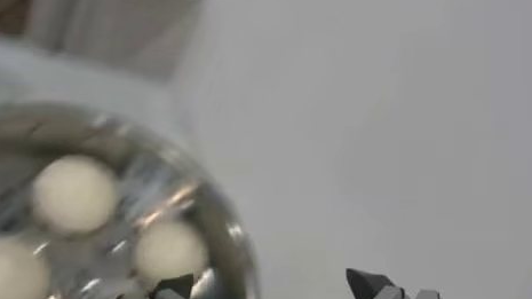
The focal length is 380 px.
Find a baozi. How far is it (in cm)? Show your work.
Pixel: (74, 191)
Edges: (76, 155), (76, 234)
Apparent size = 234 - 155 = 79 px
True size: about 7.7 cm
Distance = focal length * true size / apparent size = 380 * 7.7 / 79 = 37.0 cm
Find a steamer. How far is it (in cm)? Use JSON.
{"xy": [231, 250], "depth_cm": 39.1}
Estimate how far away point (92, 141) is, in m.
0.385
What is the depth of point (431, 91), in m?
0.452
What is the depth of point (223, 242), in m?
0.400
